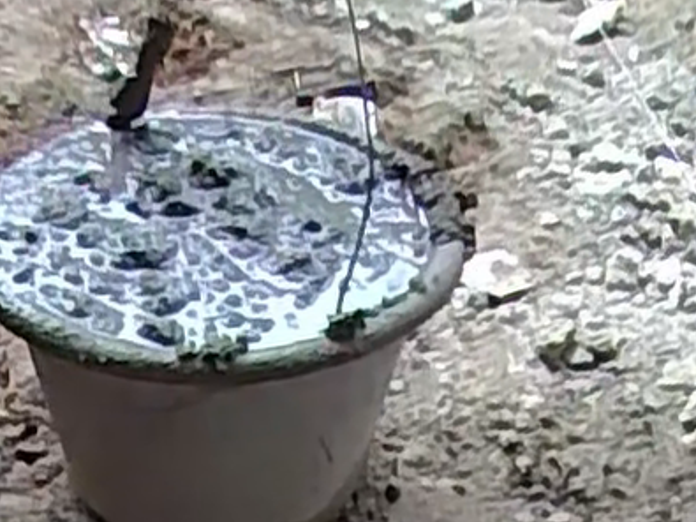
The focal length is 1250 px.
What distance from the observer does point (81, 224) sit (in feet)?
2.408

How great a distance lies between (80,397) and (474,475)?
324mm

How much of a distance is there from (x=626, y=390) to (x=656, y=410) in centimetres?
3.1

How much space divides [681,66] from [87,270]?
105.2 cm

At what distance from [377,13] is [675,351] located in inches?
28.75

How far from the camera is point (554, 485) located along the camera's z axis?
0.889 metres

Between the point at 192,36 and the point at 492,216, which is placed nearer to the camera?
the point at 492,216

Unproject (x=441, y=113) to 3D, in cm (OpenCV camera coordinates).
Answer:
(10.3, -16.3, 140.6)

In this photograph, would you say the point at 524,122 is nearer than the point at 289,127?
No

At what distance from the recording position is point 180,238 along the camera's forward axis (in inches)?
28.98

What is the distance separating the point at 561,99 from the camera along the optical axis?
1.482 m

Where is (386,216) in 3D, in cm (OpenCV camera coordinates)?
(2.4, -2.8, 79.5)

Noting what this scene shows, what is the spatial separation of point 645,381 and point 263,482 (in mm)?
393

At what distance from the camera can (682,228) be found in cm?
122.1

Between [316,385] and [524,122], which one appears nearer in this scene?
[316,385]

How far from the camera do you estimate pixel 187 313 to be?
26.66 inches

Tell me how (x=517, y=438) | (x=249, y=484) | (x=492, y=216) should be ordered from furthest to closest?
(x=492, y=216) → (x=517, y=438) → (x=249, y=484)

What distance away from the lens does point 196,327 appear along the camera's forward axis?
26.39 inches

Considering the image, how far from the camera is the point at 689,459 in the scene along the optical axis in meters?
0.926

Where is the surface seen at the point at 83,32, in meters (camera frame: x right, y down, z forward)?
(-0.308, -0.266, 1.453)

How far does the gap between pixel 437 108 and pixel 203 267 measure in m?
0.744

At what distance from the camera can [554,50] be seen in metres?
1.602

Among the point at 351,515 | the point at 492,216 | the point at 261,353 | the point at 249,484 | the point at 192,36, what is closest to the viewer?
the point at 261,353
